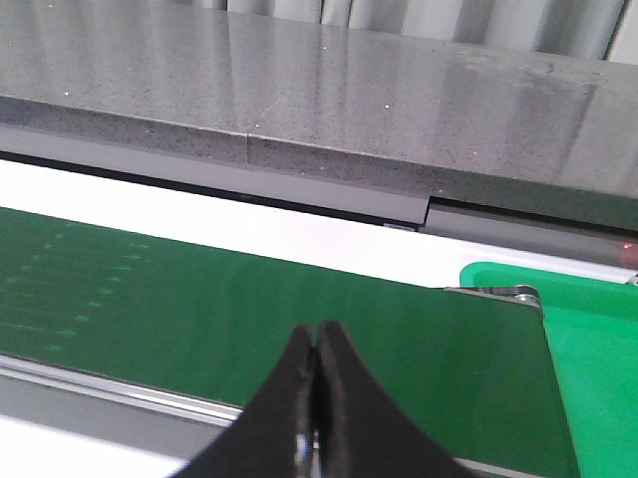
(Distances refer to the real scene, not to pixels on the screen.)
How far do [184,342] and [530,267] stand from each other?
0.39 metres

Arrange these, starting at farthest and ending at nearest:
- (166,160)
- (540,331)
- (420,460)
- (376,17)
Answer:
(376,17)
(166,160)
(540,331)
(420,460)

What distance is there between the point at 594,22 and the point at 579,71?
0.15 m

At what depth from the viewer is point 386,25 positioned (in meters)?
1.08

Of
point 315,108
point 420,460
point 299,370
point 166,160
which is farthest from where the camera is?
point 315,108

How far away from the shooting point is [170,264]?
0.41 meters

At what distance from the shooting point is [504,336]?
0.37 meters

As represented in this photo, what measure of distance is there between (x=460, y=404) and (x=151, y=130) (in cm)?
45.6

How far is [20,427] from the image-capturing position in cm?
35.1

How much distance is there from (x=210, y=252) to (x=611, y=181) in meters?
0.44

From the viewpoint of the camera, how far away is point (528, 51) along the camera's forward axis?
102.9 cm

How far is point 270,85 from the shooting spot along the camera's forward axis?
2.343 ft

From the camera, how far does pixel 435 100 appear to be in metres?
0.73

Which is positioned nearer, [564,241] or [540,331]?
[540,331]

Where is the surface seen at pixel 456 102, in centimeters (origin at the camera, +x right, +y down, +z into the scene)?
(20.6, -18.5, 72.6)

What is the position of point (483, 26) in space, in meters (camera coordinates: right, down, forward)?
(0.362, -0.433, 1.066)

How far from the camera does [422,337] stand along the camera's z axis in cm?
36.2

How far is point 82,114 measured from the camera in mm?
593

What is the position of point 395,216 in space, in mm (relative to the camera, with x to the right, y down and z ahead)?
(97, -13, 601)

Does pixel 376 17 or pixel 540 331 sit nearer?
pixel 540 331

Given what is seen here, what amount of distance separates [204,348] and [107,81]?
1.554 ft

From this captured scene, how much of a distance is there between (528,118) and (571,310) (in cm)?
31.0
